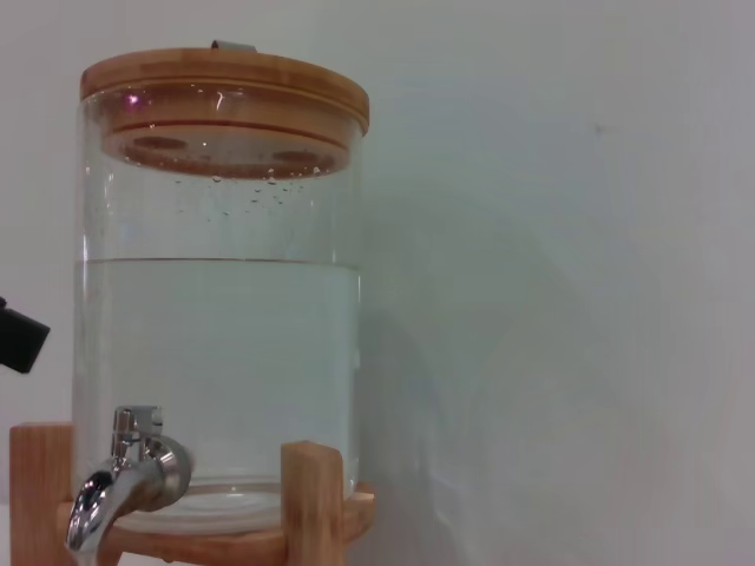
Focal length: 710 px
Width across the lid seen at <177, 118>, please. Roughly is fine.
I'd say 0.06 m.

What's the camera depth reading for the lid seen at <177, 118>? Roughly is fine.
The camera is 0.33 m from the lid seen at <177, 118>.

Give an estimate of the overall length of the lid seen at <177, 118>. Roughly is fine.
Probably 0.13 m.

